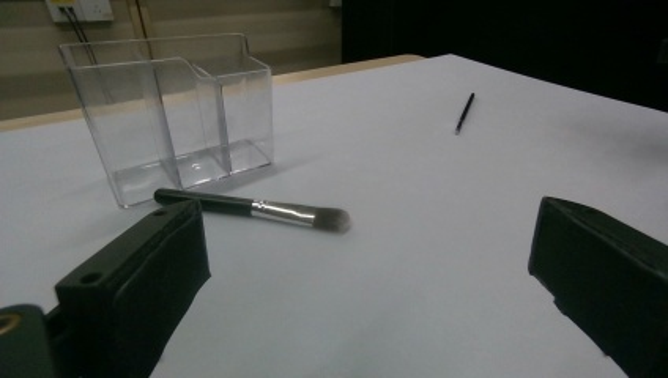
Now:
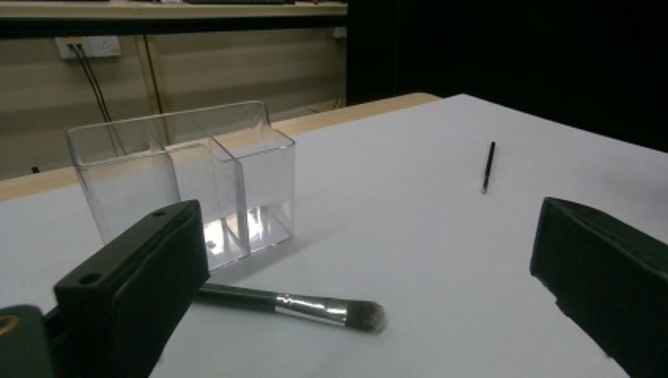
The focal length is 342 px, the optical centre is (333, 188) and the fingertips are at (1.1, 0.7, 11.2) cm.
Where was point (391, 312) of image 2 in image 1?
[356, 218]
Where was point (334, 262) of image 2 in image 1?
[308, 182]
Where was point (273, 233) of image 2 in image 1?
[253, 159]
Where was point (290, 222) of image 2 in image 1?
[270, 151]
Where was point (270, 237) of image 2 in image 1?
[250, 161]
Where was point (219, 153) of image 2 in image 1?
[200, 74]
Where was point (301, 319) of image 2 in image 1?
[274, 221]
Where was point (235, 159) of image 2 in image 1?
[215, 79]
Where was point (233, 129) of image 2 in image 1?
[216, 61]
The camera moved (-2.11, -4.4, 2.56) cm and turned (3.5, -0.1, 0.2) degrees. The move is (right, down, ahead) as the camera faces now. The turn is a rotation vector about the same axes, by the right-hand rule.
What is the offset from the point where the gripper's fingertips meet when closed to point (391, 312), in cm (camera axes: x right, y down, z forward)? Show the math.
In image 1: (356, 218)
Lens distortion: small
Corrected for the turn = (356, 218) rotated by (-3.5, 0.1, -0.2) degrees = (357, 239)
Disparity in y = 239 − 312 = -73 px
Pixels from centre = 239 − 188 = 51 px
Depth = (focal length × move down − pixels from centre × move ahead) / disparity = (342 × (-4.4) − 51 × 2.56) / (-73) = (-1504.8 − 130.56) / (-73) = -1635.36 / (-73) = 22.4 cm
Right of the camera = (x − centre x) × depth / focal length = (391 − 333) × 22.4 / 342 = 3.8 cm
Down from the camera = (y − centre y) × depth / focal length = (312 − 188) × 22.4 / 342 = 8.1 cm
Offset = (right, down, depth) − fingertips = (3.8, 8.1, 22.4) − (1.1, 0.7, 11.2) = (2.7, 7.4, 11.2) cm
Would closing now pinch that exact spot? no
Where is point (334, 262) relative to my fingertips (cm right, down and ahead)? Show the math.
In image 1: (308, 182)
Lens distortion: small
Corrected for the turn = (308, 182) rotated by (-3.5, 0.1, -0.2) degrees = (309, 203)
Disparity in y = 203 − 262 = -59 px
Pixels from centre = 203 − 188 = 15 px
Depth = (focal length × move down − pixels from centre × move ahead) / disparity = (342 × (-4.4) − 15 × 2.56) / (-59) = (-1504.8 − 38.4) / (-59) = -1543.2 / (-59) = 26.2 cm
Right of the camera = (x − centre x) × depth / focal length = (334 − 333) × 26.2 / 342 = 0.1 cm
Down from the camera = (y − centre y) × depth / focal length = (262 − 188) × 26.2 / 342 = 5.7 cm
Offset = (right, down, depth) − fingertips = (0.1, 5.7, 26.2) − (1.1, 0.7, 11.2) = (-1.0, 5.0, 15.0) cm
Would closing now pinch that exact spot? no
